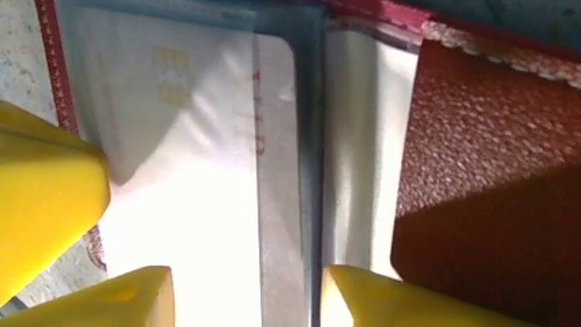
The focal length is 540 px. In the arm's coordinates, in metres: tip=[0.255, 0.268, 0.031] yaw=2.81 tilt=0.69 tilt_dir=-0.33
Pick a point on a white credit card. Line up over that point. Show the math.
White credit card: pixel (195, 210)
Going straight down, the gripper lands at: (286, 254)
Gap right in the image ≈ -0.022 m
Gap up in the image ≈ 0.001 m
Image right, in the arm's axes = (cos(yaw), sin(yaw)) = (cos(2.81), sin(2.81)) = (-0.946, 0.326)
Image up, in the arm's axes = (-sin(yaw), cos(yaw)) = (-0.326, -0.946)
Move = gap right * image right + gap up * image up = -0.022 * (-0.946, 0.326) + 0.001 * (-0.326, -0.946) = (0.020, -0.008) m
Goal = tip + move = (0.255, 0.268) + (0.020, -0.008) = (0.275, 0.260) m
Length of the move = sqrt(0.020^2 + (-0.008)^2) = 0.022 m
Lined up to begin with (within 0.02 m)? 0.022 >= 0.02, so no
